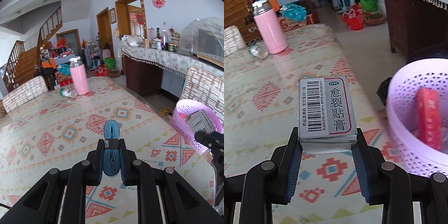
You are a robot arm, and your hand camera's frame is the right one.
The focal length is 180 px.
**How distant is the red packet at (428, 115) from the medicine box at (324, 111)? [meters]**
Approximately 0.250 meters.

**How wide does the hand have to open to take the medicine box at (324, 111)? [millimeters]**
Approximately 34 millimeters.

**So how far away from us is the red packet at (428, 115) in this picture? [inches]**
Approximately 10.6 inches.

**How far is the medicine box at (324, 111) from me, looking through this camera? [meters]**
Approximately 0.105 meters.

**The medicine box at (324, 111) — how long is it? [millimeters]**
Approximately 51 millimeters.

